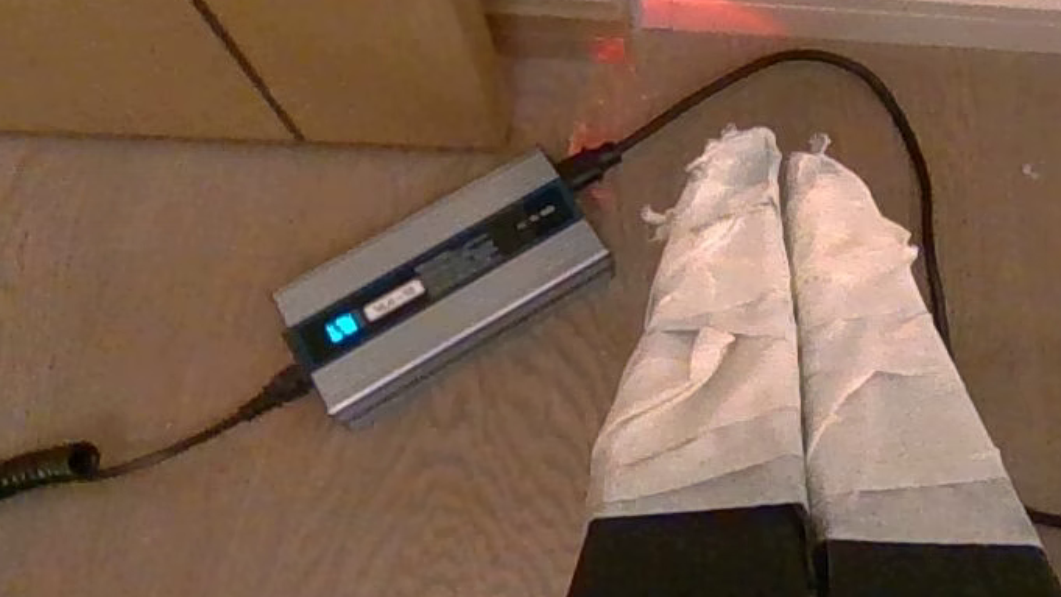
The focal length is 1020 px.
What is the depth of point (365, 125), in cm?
75.6
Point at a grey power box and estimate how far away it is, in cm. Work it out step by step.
Location: (405, 300)
Endpoints: (303, 365), (575, 201)
Size in pixels = √((575 − 303)² + (365 − 201)²) = 318 px
True size ≈ 21.4 cm
Distance = focal length × true size ÷ size in pixels = 1020 × 21.4 ÷ 318 = 68.6 cm
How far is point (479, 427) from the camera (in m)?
0.72
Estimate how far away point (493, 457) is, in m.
0.71
